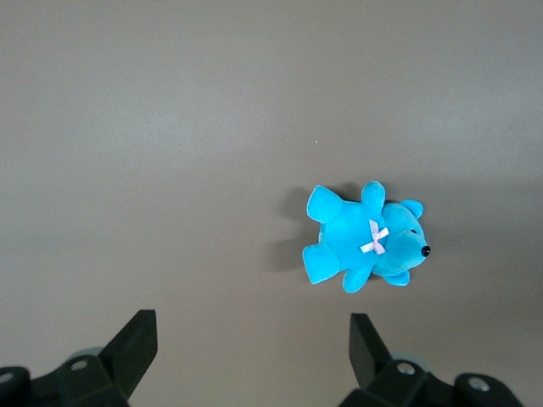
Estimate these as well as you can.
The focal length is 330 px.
- distance from camera to the spot at pixel (360, 268) (cm)?
- 50.9 cm
- For this image, determine the depth of the spot at pixel (484, 176). Give it in cm.
- 52.6 cm
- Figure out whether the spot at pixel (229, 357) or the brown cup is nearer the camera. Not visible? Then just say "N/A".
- N/A
- Is there a teddy in view?
- yes
